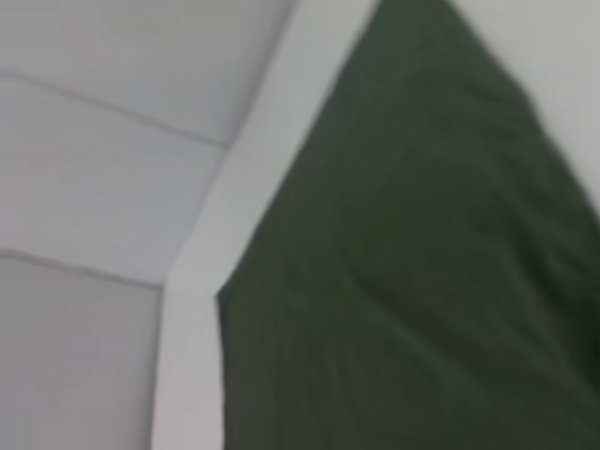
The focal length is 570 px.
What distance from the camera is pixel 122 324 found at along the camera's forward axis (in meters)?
1.151

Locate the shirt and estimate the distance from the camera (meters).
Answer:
(422, 282), 0.411 meters

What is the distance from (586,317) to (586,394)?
0.036m

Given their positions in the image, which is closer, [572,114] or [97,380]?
[572,114]

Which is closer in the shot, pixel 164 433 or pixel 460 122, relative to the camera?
pixel 460 122

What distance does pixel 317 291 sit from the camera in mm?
567

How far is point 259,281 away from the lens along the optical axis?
2.393 ft

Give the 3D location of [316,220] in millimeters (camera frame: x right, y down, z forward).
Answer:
(12, -6, 614)

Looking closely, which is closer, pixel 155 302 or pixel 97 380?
pixel 97 380

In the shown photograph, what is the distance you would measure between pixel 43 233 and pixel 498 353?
40.13 inches

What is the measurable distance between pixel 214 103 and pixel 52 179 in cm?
33.8

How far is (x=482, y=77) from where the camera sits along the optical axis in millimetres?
410

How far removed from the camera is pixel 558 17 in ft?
1.178

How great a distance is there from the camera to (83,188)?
1060mm

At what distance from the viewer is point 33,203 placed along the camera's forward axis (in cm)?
107.4

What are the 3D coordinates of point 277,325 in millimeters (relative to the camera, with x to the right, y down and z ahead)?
(-31, 111, 635)

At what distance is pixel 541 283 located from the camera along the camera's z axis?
1.014 ft

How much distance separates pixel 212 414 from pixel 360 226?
392 mm
